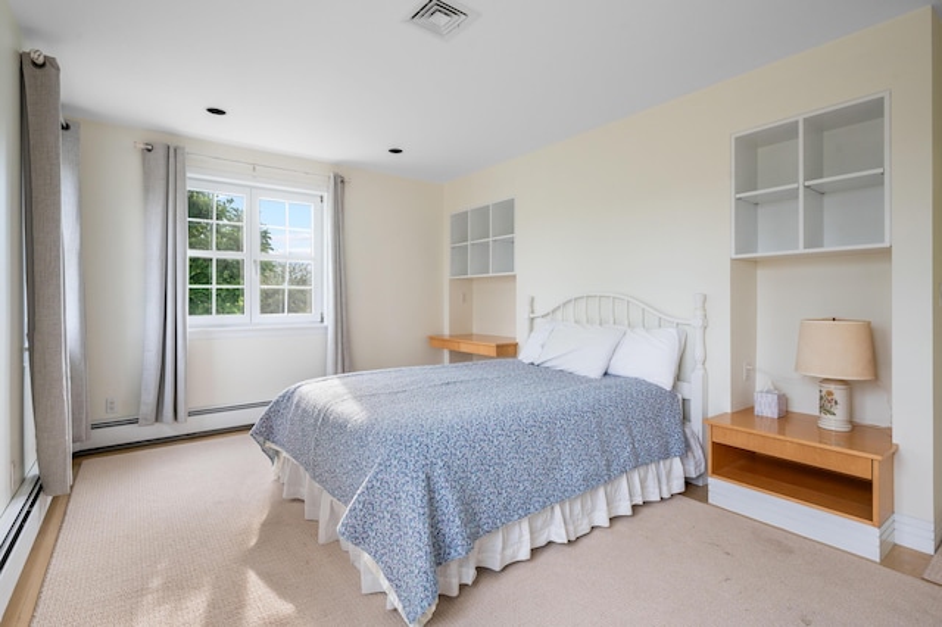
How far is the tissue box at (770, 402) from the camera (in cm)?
264.3
